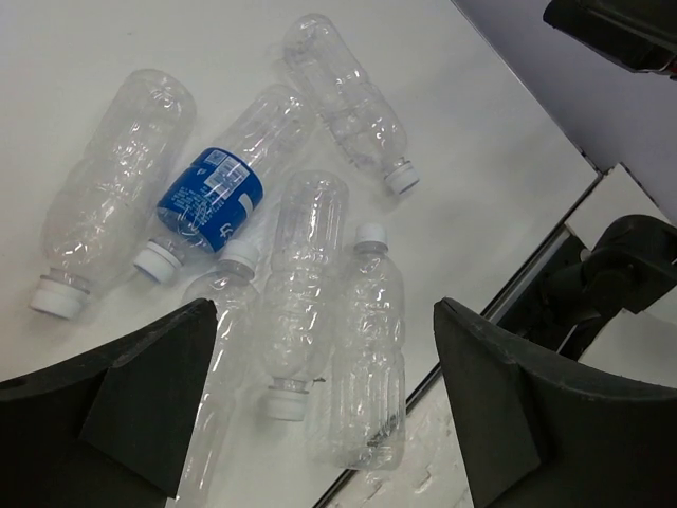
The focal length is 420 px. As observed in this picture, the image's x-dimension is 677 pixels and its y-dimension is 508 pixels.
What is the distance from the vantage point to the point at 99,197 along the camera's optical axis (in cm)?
29.8

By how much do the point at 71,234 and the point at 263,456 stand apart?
22.2 cm

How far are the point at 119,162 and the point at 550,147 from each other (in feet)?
1.850

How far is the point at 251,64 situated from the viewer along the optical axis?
1.500ft

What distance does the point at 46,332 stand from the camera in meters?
0.306

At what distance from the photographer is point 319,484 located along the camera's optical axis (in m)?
0.341

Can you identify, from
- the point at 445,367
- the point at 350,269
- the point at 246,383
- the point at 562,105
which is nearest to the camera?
the point at 445,367

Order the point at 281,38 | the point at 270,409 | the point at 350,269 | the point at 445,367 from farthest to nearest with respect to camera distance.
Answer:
1. the point at 281,38
2. the point at 350,269
3. the point at 270,409
4. the point at 445,367

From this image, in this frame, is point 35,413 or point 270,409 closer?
point 35,413

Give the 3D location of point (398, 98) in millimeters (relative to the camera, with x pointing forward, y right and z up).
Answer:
(523, 72, 204)

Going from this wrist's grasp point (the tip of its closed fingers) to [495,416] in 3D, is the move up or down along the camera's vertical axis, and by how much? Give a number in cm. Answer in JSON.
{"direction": "down", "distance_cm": 1.9}

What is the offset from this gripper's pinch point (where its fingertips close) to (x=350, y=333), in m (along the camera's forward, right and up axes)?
(0.195, 0.013, -0.045)

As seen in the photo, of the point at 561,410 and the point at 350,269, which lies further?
the point at 350,269

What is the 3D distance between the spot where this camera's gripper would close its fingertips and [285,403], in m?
0.189

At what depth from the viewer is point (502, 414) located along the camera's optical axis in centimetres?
8.8

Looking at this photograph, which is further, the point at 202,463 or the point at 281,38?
the point at 281,38

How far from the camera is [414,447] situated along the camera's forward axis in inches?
14.89

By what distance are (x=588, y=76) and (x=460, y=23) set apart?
0.669 ft

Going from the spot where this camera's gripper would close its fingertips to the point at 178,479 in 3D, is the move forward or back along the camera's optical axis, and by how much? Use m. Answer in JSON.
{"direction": "back", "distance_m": 0.032}

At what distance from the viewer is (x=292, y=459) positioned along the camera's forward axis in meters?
0.339

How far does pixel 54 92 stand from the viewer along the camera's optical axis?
36.6 cm

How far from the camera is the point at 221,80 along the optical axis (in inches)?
17.11

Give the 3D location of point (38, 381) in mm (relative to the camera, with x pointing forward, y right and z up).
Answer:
(76, -56, -23)

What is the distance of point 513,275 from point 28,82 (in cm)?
53.0

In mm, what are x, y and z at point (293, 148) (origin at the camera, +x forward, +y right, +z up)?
(428, -50, 115)

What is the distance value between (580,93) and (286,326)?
0.585 meters

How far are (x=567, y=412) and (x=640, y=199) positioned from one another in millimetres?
707
